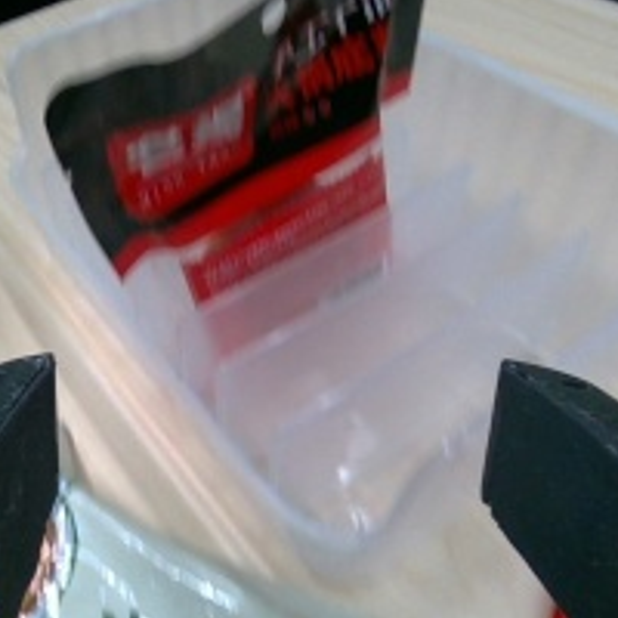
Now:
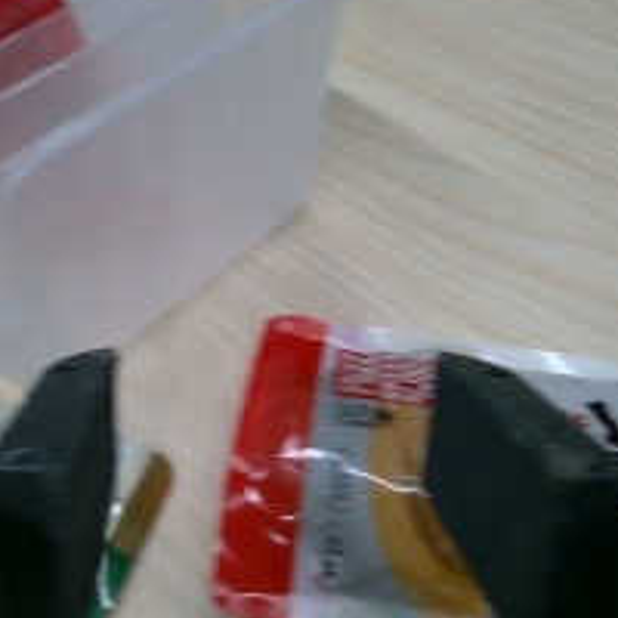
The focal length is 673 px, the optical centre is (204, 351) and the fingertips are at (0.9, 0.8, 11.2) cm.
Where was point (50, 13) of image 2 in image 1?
[371, 212]
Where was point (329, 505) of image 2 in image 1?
out of view
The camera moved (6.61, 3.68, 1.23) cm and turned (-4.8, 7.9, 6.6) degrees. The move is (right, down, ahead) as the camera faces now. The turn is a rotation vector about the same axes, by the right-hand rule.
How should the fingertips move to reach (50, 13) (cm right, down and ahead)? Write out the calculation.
In image 1: (371, 212)
Lens distortion: small
Without the rotation = (371, 212) rotated by (4.8, -7.9, -6.6) degrees = (258, 143)
Disparity in x = 258 - 50 = 208 px
Pixels from centre = 258 - 204 = 54 px
Depth = (focal length * move right - pixels from centre * move ahead) / disparity = (673 * 6.61 - 54 * 1.23) / 208 = (4448.53 - 66.42) / 208 = 4382.11 / 208 = 21.1 cm
Right of the camera = (x - centre x) * depth / focal length = (50 - 204) * 21.1 / 673 = -4.8 cm
Down from the camera = (y - centre y) * depth / focal length = (13 - 351) * 21.1 / 673 = -10.6 cm
Offset = (right, down, depth) - fingertips = (-4.8, -10.6, 21.1) - (0.9, 0.8, 11.2) = (-5.7, -11.4, 9.9) cm
Between the fingers? no
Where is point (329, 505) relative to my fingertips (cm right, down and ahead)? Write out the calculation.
In image 1: out of view, so can't triangulate
Depth ≈ 16.5 cm
Right of the camera = (x - centre x) * depth / focal length = (329 - 204) * 16.5 / 673 = 3.1 cm
Down from the camera = (y - centre y) * depth / focal length = (505 - 351) * 16.5 / 673 = 3.8 cm
Offset = (right, down, depth) - fingertips = (3.1, 3.8, 16.5) - (0.9, 0.8, 11.2) = (2.2, 3.0, 5.3) cm
Between the fingers? no
